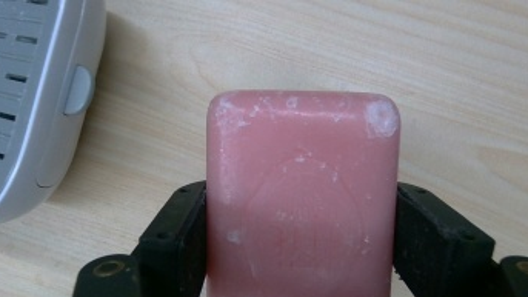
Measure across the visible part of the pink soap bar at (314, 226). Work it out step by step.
Real span ≈ 4.8 cm
Edges: (208, 224), (393, 228)
Span in pixels = √((393 − 208)² + (228 − 224)²) = 185 px
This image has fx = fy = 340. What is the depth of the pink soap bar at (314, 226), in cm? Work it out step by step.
Distance from the camera = focal length × real span / span in pixels = 340 × 4.8 / 185 = 8.8 cm
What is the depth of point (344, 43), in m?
0.174
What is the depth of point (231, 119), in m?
0.083
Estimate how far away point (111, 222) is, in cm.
17.4
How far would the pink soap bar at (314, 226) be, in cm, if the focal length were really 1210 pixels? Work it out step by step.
Distance from the camera = focal length × real span / span in pixels = 1210 × 4.8 / 185 = 31.4 cm
